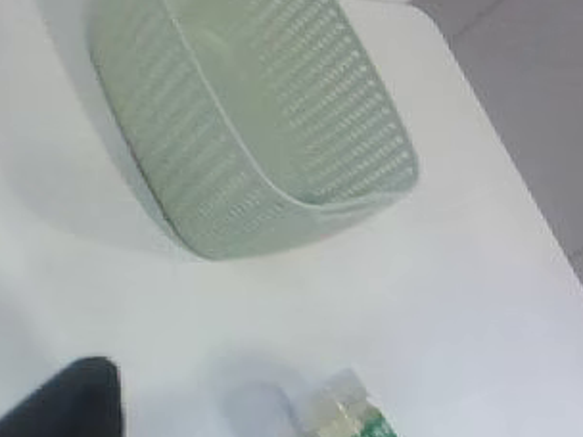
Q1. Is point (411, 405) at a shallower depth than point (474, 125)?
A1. yep

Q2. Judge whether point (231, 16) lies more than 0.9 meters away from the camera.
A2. nope

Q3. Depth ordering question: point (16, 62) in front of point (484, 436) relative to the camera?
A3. yep

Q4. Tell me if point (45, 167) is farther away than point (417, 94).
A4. nope

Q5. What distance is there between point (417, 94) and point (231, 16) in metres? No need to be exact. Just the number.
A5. 0.22

